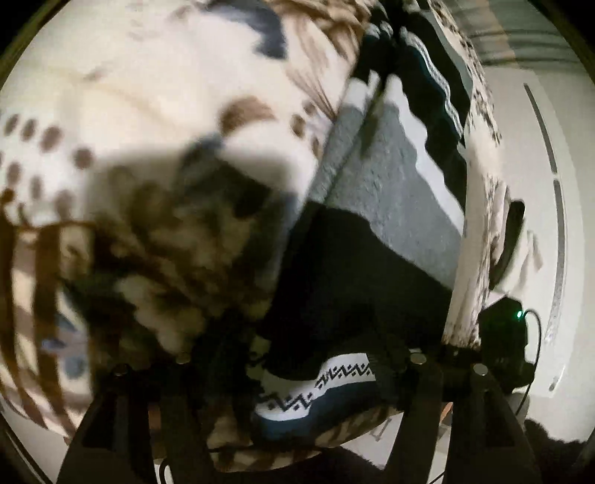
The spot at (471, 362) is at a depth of 7 in.
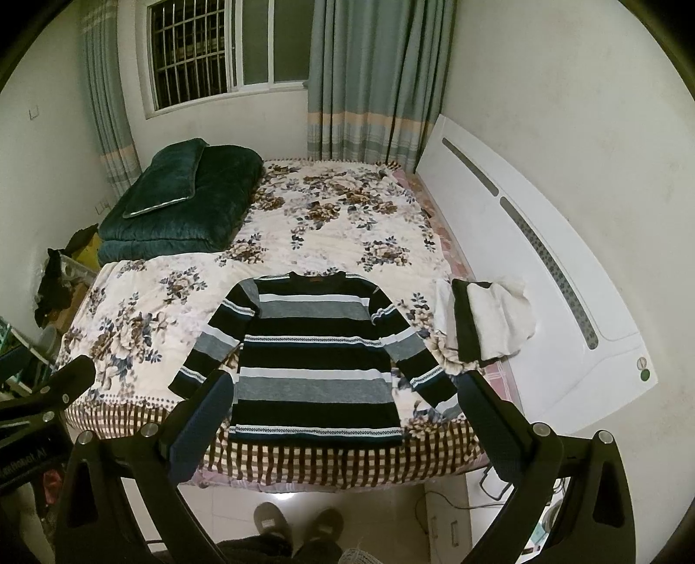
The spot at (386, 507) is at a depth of 34 in.
